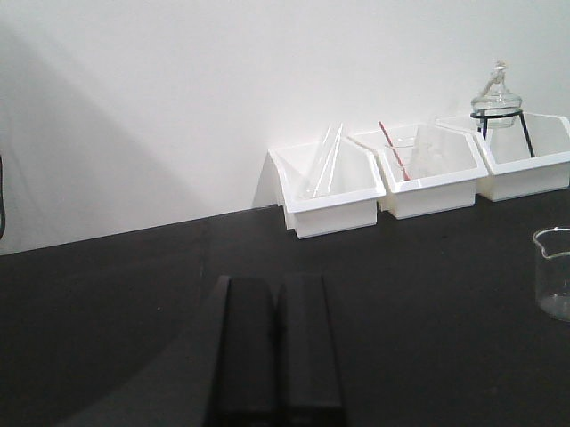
[request] does the spot at pixel (140, 407) sit closer to the lens than the spot at pixel (294, 84) does
(Y/N)
[reply] Y
[request] How far away does the spot at pixel (460, 43) sit from the point where this was shot?
[reply] 85 centimetres
[request] How far does the spot at pixel (312, 231) lie from the point of view of this shot?
[reply] 68 centimetres
[request] What's the z-distance of the spot at pixel (554, 29) from the camera?
[reply] 86 centimetres
[request] does the spot at pixel (44, 122) exceed 40 centimetres in distance from the camera
(Y/N)
[reply] Y
